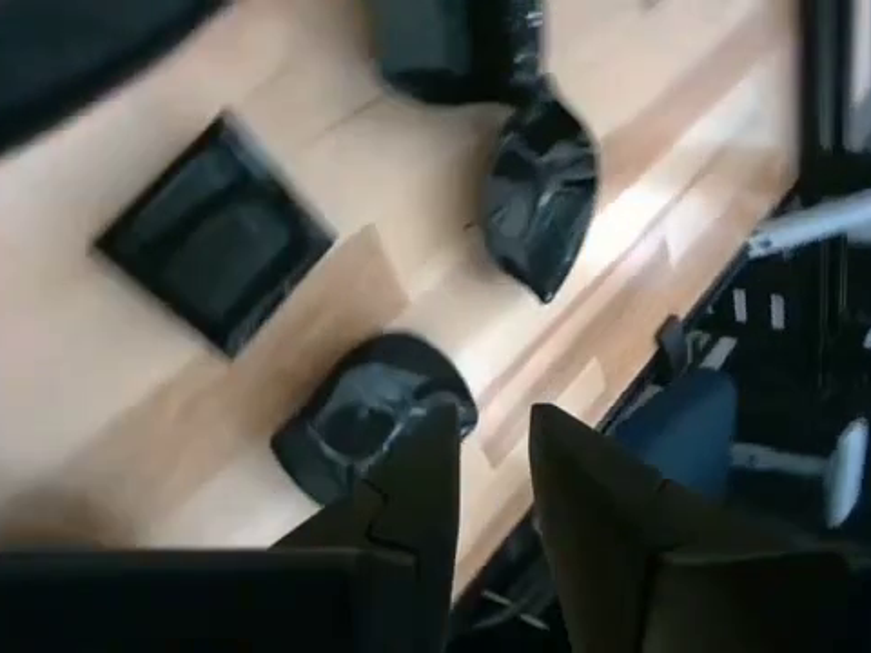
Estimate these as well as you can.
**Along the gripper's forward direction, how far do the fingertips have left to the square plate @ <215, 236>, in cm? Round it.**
11

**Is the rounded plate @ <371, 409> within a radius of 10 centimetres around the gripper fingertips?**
nope

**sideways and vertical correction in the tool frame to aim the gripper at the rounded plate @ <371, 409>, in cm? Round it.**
4 left, then 6 down

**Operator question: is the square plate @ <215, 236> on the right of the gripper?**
nope

